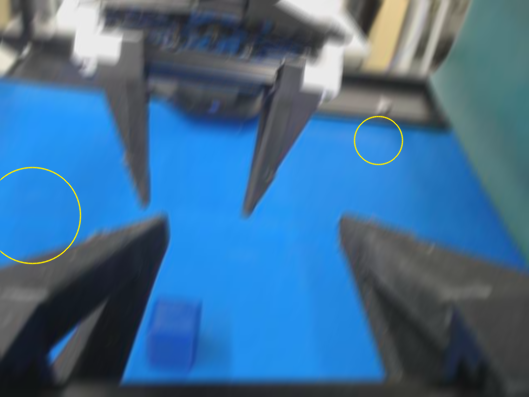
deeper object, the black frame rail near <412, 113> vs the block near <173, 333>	the black frame rail
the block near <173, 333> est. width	3.6 centimetres
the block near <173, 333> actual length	5.5 centimetres
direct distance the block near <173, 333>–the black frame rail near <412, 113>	60.1 centimetres
